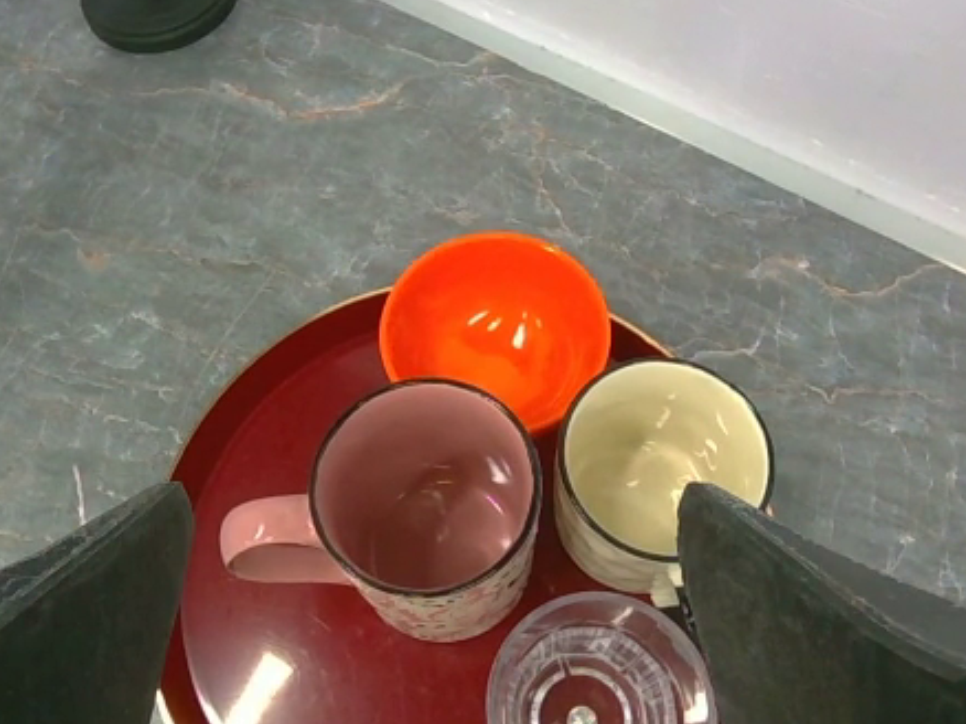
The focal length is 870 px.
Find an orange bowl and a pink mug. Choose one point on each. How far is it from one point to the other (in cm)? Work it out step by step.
Orange bowl: pixel (495, 312), depth ≈ 44.8 cm
Pink mug: pixel (420, 510), depth ≈ 42.5 cm
Gap across the image ≈ 10.7 cm
Depth gap = 44.8 − 42.5 = 2.3 cm
Total distance = √(gap across the image² + depth gap²) = √(10.7² + 2.3²) = 10.9 cm
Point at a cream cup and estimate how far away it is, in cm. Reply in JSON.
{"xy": [656, 427], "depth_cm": 40.1}
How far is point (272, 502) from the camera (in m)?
0.333
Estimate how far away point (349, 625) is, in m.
0.419
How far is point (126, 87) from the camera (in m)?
0.583
